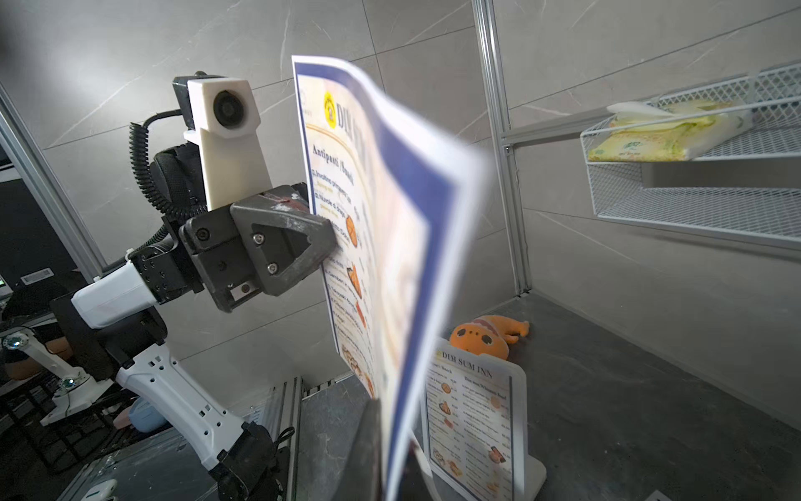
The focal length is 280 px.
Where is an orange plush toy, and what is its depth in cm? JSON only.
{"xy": [479, 336], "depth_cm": 58.5}
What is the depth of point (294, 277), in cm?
18.8
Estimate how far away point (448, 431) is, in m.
0.424
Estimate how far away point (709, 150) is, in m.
0.303
